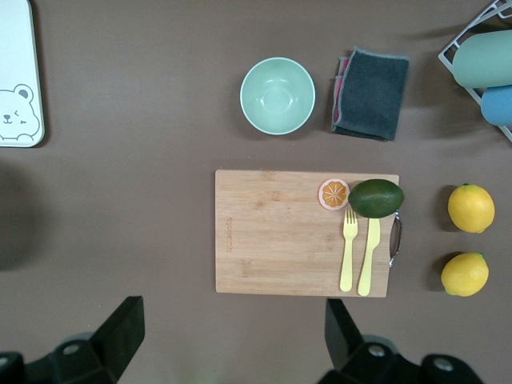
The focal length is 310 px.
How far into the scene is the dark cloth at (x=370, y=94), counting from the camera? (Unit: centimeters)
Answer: 52.1
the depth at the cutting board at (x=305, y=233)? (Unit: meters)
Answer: 0.573
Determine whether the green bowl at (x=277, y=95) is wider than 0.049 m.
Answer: yes
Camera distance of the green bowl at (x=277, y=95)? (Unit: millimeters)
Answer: 534
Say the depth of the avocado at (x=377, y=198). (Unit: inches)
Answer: 19.6
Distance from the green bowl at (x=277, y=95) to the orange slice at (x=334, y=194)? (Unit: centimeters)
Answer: 20.0
